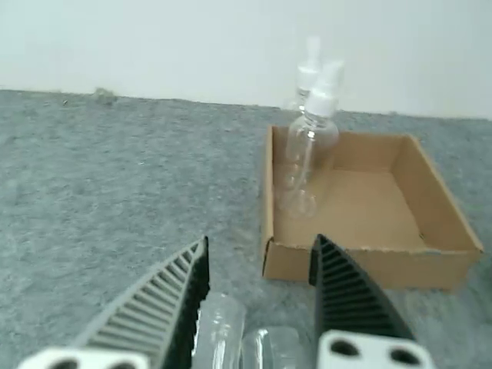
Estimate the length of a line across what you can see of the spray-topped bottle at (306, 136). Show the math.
True span ~ 4.3 cm
Opposite edges: (288, 133), (336, 141)
Apparent span = sqrt((336 - 288)**2 + (141 - 133)**2) = 49 px
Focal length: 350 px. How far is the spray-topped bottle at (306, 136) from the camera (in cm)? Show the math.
Depth = focal length * true span / apparent span = 350 * 4.3 / 49 = 30.7 cm
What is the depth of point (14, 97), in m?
0.456
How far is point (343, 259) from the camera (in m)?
0.110
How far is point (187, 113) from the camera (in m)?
0.448
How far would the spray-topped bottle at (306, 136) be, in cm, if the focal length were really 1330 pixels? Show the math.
Depth = focal length * true span / apparent span = 1330 * 4.3 / 49 = 116.7 cm
